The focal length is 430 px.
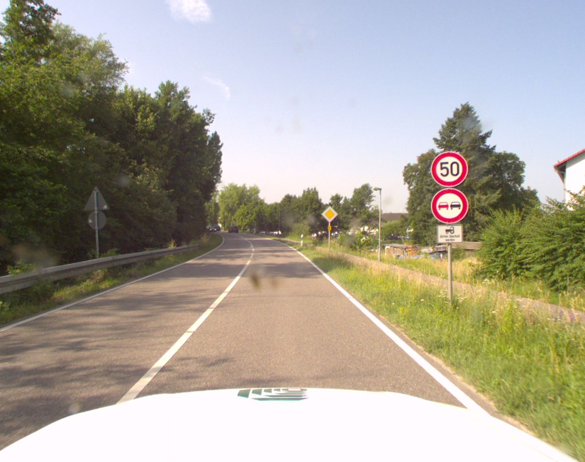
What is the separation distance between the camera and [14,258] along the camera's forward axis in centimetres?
1615

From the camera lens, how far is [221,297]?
10040 millimetres

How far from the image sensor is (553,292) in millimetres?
12469

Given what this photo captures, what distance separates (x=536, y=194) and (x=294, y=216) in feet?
123

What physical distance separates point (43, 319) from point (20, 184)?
1221 centimetres

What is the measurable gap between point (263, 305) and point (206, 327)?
7.20 feet

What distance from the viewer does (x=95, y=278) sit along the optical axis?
1203 centimetres

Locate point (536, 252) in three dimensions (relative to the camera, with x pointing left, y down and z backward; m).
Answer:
(-6.83, 0.60, -12.58)

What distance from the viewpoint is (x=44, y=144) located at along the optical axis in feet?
71.5

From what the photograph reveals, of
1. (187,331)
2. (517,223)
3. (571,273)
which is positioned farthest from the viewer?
(517,223)

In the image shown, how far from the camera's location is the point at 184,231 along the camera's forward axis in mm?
39700

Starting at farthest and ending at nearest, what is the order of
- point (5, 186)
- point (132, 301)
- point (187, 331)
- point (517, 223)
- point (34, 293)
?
point (5, 186), point (517, 223), point (132, 301), point (34, 293), point (187, 331)

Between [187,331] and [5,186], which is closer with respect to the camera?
[187,331]

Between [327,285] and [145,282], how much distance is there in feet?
18.4

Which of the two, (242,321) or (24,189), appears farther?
(24,189)

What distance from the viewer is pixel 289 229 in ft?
244

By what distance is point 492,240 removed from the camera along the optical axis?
15.1 metres

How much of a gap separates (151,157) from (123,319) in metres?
30.9

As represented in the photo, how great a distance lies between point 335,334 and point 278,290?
187 inches

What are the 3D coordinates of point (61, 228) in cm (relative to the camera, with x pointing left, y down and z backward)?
(1266, -13, -2250)

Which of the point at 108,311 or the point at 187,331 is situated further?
the point at 108,311

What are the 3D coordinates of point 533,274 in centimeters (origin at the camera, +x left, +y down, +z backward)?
(-661, 119, -1233)

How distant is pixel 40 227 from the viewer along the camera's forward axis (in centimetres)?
1853
